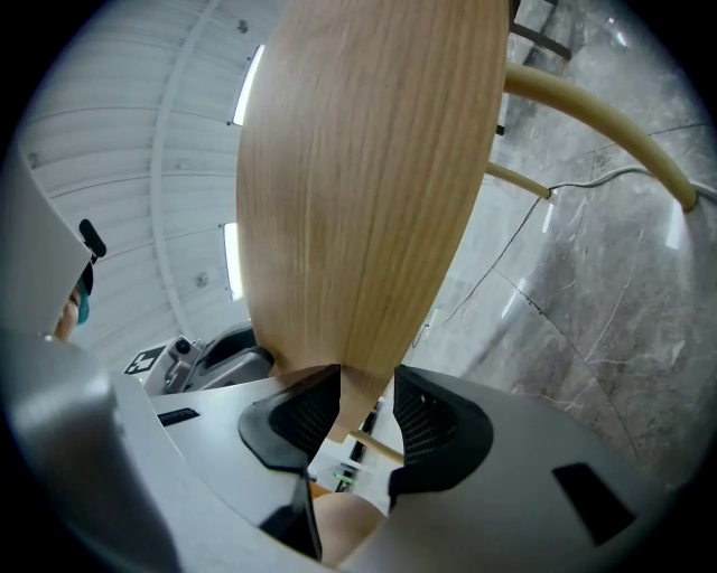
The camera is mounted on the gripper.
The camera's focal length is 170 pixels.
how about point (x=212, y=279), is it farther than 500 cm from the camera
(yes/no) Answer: No
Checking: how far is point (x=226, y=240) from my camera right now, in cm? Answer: 172.3 cm
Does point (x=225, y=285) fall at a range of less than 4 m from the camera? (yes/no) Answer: Yes
